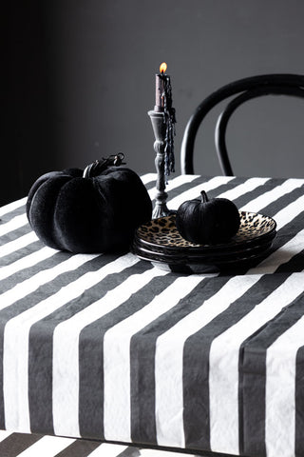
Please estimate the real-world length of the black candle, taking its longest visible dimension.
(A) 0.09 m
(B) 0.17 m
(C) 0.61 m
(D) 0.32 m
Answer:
(B) 0.17 m
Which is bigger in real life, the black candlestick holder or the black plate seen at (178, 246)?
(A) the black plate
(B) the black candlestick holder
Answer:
(A) the black plate
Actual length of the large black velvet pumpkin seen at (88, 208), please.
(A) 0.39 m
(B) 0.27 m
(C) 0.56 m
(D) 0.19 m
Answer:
(D) 0.19 m
